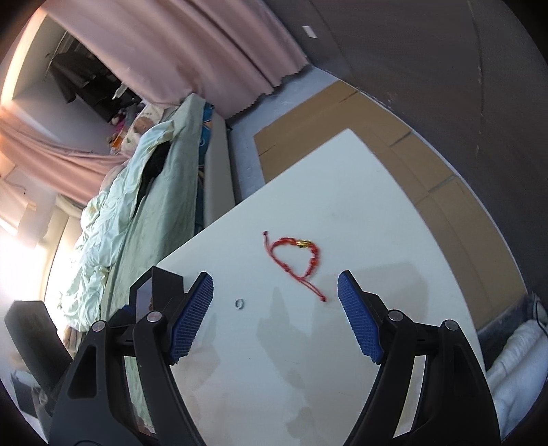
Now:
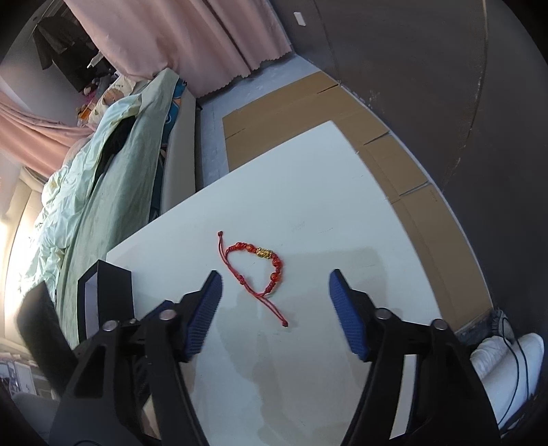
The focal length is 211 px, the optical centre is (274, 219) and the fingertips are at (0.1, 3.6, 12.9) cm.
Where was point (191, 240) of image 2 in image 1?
[239, 242]
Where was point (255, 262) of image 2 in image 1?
[296, 252]
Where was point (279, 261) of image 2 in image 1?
[316, 248]
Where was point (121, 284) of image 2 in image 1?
[174, 287]
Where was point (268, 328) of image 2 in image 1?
[309, 305]
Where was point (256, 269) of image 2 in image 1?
[297, 257]
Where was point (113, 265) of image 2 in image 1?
[166, 270]
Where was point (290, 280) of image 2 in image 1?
[327, 263]
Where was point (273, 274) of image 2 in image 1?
[312, 260]
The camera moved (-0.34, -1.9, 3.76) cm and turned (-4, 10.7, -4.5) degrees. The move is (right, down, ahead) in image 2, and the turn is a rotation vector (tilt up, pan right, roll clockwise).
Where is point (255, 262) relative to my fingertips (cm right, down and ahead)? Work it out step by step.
In image 1: (296, 252)
Lens distortion: small
Without the rotation = (296, 252) rotated by (4, -10.7, 4.5) degrees = (254, 237)
Disparity in y = 237 − 262 = -25 px
Pixels from centre = 237 − 219 = 18 px
Depth = (focal length × move down − pixels from centre × move ahead) / disparity = (211 × (-1.9) − 18 × 3.76) / (-25) = (-400.9 − 67.68) / (-25) = -468.58 / (-25) = 18.7 cm
Right of the camera = (x − centre x) × depth / focal length = (255 − 274) × 18.7 / 211 = -1.7 cm
Down from the camera = (y − centre y) × depth / focal length = (262 − 219) × 18.7 / 211 = 3.8 cm
From the fingertips = (right, down, depth) − fingertips = (-1.7, 3.8, 18.7) − (0.1, 3.6, 12.9) = (-1.8, 0.2, 5.8) cm
Between the fingers? no
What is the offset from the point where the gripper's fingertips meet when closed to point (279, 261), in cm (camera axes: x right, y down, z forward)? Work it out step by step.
In image 1: (316, 248)
Lens distortion: small
Without the rotation = (316, 248) rotated by (4, -10.7, 4.5) degrees = (274, 234)
Disparity in y = 234 − 261 = -27 px
Pixels from centre = 234 − 219 = 15 px
Depth = (focal length × move down − pixels from centre × move ahead) / disparity = (211 × (-1.9) − 15 × 3.76) / (-27) = (-400.9 − 56.4) / (-27) = -457.3 / (-27) = 16.9 cm
Right of the camera = (x − centre x) × depth / focal length = (279 − 274) × 16.9 / 211 = 0.4 cm
Down from the camera = (y − centre y) × depth / focal length = (261 − 219) × 16.9 / 211 = 3.4 cm
From the fingertips = (right, down, depth) − fingertips = (0.4, 3.4, 16.9) − (0.1, 3.6, 12.9) = (0.3, -0.2, 4.0) cm
Between the fingers? no
